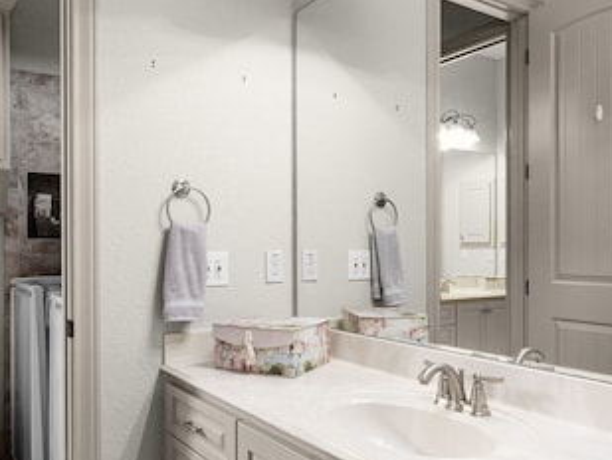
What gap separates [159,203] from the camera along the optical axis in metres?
1.87

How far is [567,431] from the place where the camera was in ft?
4.13

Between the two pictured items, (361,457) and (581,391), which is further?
(581,391)

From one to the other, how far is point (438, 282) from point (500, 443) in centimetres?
59

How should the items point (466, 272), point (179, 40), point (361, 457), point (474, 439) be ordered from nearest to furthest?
point (361, 457)
point (474, 439)
point (466, 272)
point (179, 40)

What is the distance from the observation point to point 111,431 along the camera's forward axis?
1.80 metres

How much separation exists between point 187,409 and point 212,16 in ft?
4.14

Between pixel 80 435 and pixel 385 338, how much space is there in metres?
0.96

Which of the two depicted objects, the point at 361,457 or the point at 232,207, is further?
the point at 232,207

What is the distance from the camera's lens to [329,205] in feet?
6.85

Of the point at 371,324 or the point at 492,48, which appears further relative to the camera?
the point at 371,324

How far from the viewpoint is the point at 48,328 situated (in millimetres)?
2168

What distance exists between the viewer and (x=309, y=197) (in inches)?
83.6

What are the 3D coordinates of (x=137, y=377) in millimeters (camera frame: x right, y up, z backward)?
(-526, -459, -1840)

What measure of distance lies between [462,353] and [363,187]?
0.65 meters

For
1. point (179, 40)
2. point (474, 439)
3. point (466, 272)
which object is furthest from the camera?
point (179, 40)

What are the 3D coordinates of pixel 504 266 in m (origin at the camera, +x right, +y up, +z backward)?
(0.48, -0.09, -1.51)

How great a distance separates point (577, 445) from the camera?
117cm

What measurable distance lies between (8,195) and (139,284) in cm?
156

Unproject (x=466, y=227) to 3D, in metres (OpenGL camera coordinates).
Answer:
(0.42, 0.01, -1.63)

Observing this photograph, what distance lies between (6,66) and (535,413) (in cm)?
274

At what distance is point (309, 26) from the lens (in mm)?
2127

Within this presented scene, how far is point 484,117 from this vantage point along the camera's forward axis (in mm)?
1557
